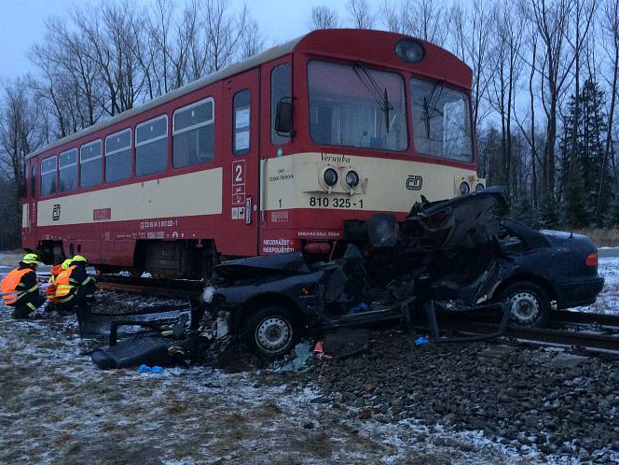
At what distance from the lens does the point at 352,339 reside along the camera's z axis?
246 inches

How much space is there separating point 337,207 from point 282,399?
235 centimetres

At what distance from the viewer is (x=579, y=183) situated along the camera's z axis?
34.9 metres

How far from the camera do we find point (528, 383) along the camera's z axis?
4758mm

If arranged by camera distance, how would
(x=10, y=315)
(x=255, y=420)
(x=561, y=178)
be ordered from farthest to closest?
1. (x=561, y=178)
2. (x=10, y=315)
3. (x=255, y=420)

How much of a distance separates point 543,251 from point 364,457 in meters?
4.27

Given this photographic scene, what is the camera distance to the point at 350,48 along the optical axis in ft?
23.1

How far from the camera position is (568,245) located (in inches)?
292

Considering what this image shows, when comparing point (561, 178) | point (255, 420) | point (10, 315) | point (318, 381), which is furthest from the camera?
point (561, 178)

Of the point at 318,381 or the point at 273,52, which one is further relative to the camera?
the point at 273,52

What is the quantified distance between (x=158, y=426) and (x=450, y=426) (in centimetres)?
210

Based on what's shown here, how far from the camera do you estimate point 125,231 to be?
11.0 m

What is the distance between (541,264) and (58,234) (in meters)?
11.4

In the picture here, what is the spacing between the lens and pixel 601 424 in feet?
13.3

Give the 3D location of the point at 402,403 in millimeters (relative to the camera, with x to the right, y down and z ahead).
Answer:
(727, 1339, 4859)

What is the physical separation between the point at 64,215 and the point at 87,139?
7.20ft

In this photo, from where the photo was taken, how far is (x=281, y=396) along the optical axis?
536cm

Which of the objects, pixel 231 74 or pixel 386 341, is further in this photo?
pixel 231 74

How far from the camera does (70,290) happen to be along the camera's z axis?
33.3ft

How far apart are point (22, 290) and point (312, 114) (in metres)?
5.99

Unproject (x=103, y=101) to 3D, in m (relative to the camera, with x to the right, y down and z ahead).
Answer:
(-13.50, -8.56, 40.15)

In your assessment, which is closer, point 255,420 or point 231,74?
point 255,420

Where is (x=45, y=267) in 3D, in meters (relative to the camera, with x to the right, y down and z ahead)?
(-8.01, 1.06, 18.71)
